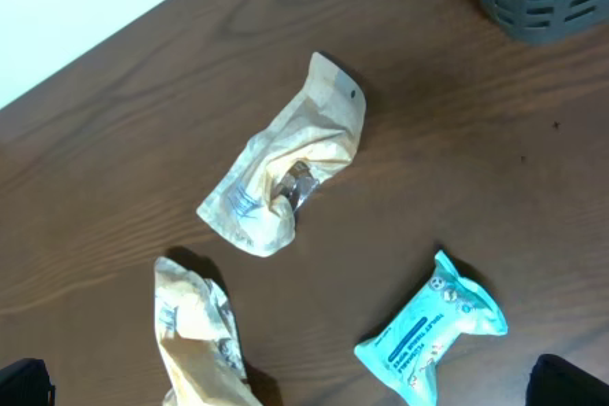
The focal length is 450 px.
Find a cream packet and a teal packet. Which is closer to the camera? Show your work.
Cream packet: pixel (295, 154), depth ≈ 43.3 cm
Teal packet: pixel (451, 309), depth ≈ 35.6 cm
Compare the depths: 35.6 < 43.3
Closer: teal packet
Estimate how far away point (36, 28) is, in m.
0.61
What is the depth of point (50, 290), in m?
0.64
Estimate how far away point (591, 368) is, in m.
0.35
